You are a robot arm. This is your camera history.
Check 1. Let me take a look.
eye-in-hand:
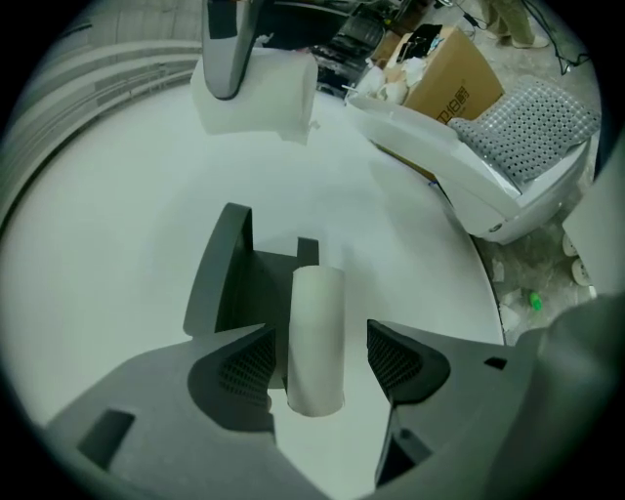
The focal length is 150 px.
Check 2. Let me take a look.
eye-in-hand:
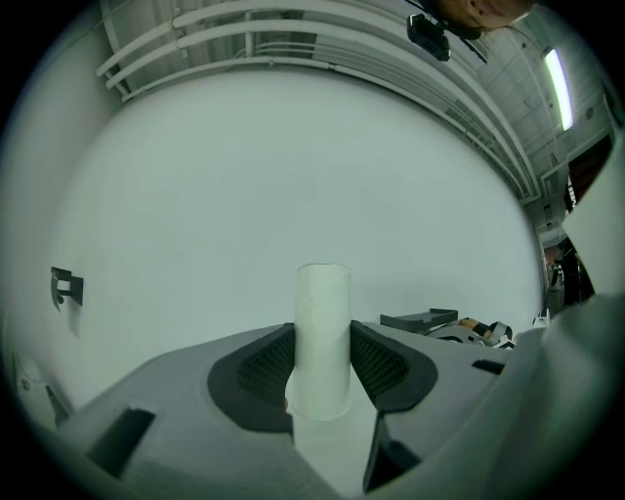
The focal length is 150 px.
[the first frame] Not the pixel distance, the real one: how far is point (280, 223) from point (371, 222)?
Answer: ~7.1 inches
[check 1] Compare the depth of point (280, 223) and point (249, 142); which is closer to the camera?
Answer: Point (280, 223) is closer.
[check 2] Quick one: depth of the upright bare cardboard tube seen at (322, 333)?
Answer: It's about 3.8 inches away.
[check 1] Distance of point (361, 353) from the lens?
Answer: It's 6.7 inches away.
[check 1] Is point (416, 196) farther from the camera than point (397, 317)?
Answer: yes
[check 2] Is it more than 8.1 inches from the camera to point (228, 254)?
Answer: yes
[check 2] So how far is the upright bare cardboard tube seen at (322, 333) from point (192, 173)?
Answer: Around 19.8 inches, point to point.
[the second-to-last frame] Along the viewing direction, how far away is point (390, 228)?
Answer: 11.7 inches from the camera.
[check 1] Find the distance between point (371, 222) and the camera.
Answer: I'd say 11.4 inches.
